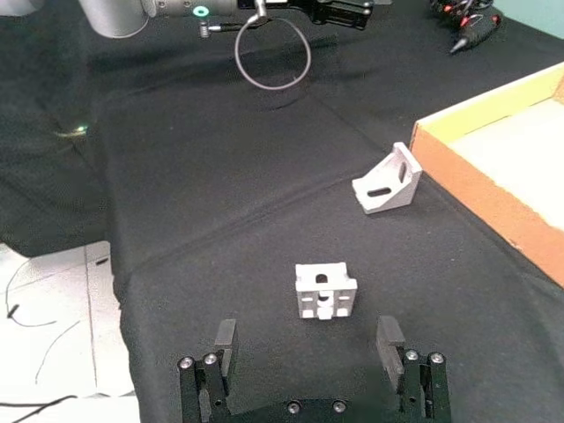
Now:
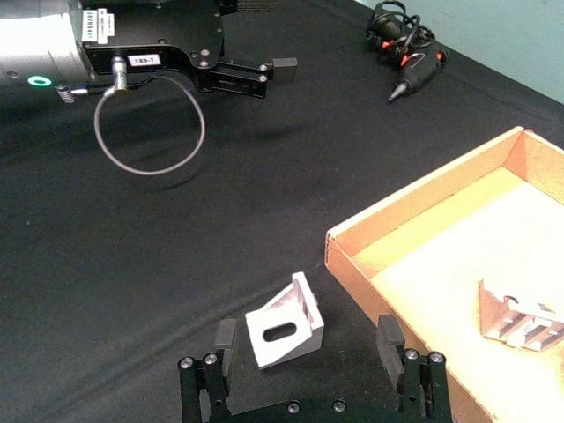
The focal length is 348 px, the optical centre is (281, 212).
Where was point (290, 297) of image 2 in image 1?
[388, 165]
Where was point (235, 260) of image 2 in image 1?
[337, 153]
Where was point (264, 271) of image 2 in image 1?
[361, 160]
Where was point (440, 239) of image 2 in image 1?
[499, 143]
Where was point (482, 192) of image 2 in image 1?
[534, 115]
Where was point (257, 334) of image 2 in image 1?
[362, 193]
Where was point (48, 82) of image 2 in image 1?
[206, 12]
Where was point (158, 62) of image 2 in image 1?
[285, 0]
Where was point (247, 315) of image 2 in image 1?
[353, 181]
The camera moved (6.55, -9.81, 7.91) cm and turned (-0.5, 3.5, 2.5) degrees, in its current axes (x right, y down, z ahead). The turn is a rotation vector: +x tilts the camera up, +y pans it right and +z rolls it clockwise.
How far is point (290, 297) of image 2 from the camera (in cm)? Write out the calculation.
Match in image 1: (388, 165)
Lens distortion: small
Corrected for the turn = (388, 165) rotated by (0.5, -3.5, -2.5) degrees = (363, 159)
Parallax in y = 159 - 297 = -138 px
Pixels from centre = 159 - 212 = -53 px
Depth = (focal length · move down - pixels from centre · move ahead) / parallax = (348 · (-9.81) - (-53) · 7.91) / (-138) = (-3413.88 - (-419.23)) / (-138) = -2994.65 / (-138) = 21.7 cm
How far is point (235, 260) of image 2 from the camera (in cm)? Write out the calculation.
Match in image 1: (337, 153)
Lens distortion: small
Corrected for the turn = (337, 153) rotated by (0.5, -3.5, -2.5) degrees = (313, 148)
Parallax in y = 148 - 260 = -112 px
Pixels from centre = 148 - 212 = -64 px
Depth = (focal length · move down - pixels from centre · move ahead) / parallax = (348 · (-9.81) - (-64) · 7.91) / (-112) = (-3413.88 - (-506.24)) / (-112) = -2907.64 / (-112) = 26.0 cm
